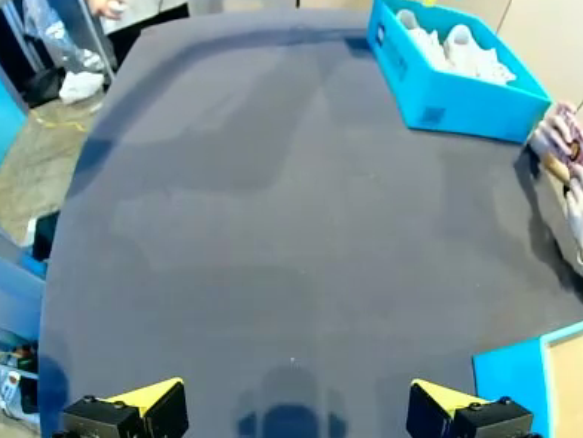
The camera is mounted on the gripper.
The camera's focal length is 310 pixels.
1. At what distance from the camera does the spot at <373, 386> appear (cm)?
~33 cm
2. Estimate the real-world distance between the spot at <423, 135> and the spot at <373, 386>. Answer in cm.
~44 cm
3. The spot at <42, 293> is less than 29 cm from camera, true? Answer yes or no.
No
